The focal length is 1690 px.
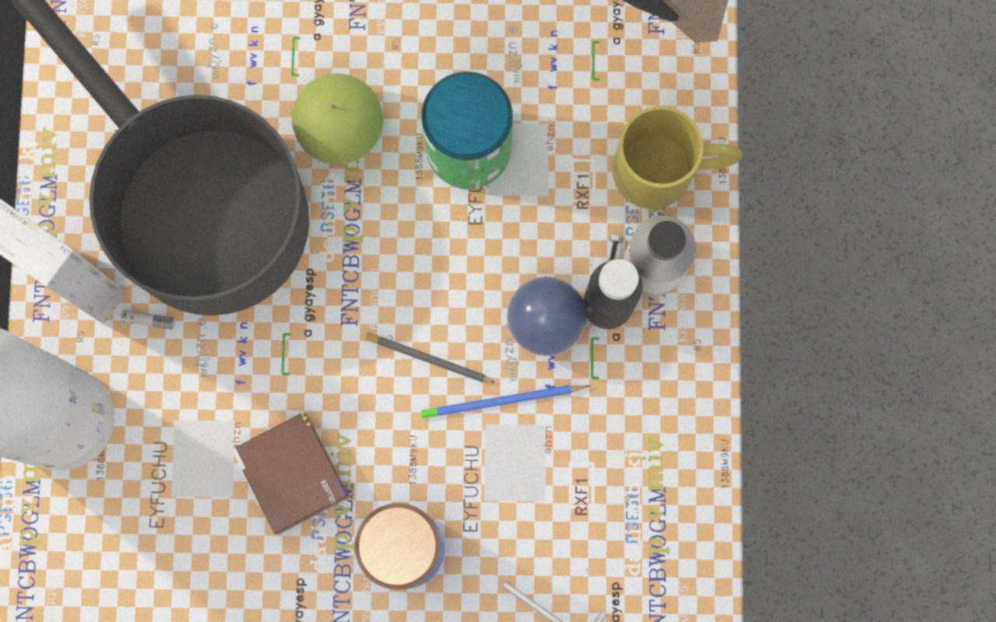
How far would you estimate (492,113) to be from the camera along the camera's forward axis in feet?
4.467

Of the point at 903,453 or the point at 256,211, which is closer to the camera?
the point at 256,211

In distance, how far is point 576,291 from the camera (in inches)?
55.36

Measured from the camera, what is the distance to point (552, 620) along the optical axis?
1401 mm

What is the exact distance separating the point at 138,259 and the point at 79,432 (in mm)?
184

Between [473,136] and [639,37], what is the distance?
0.217m

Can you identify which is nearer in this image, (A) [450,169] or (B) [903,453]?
(A) [450,169]

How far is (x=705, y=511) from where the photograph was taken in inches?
55.95

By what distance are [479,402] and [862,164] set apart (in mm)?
996

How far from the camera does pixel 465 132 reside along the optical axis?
1.359m

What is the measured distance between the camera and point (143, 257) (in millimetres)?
1450

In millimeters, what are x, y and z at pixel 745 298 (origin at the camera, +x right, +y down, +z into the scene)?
(323, -16, 2217)

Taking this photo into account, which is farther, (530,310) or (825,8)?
(825,8)

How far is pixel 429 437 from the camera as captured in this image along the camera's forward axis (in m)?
1.430

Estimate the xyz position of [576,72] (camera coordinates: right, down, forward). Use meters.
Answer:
(0.069, -0.208, 1.481)

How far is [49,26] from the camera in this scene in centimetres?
136.9

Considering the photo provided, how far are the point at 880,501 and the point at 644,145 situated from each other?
2.909 ft
